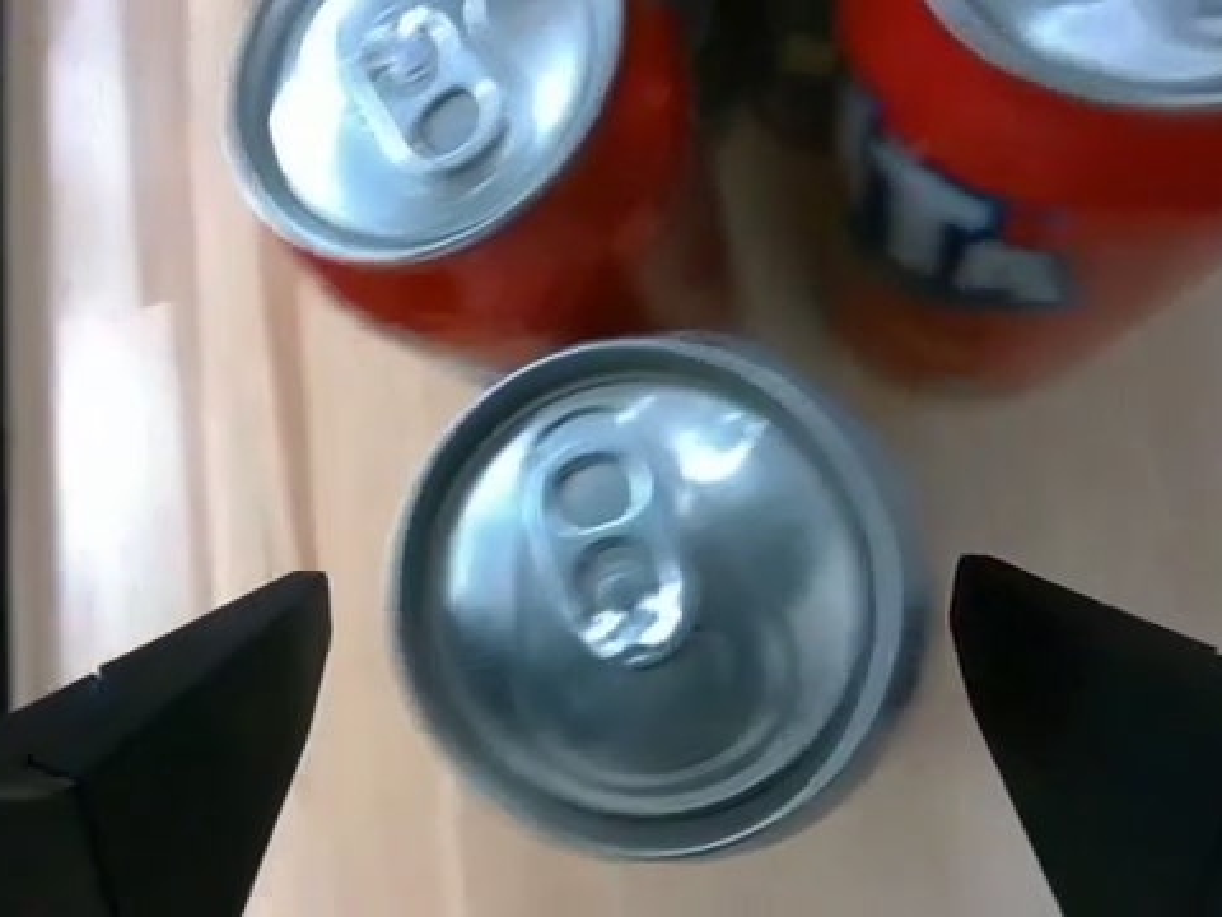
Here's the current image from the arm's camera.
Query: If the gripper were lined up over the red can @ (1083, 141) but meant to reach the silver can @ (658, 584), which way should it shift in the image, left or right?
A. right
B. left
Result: B
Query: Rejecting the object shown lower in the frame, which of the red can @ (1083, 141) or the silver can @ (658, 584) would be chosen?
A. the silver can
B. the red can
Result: B
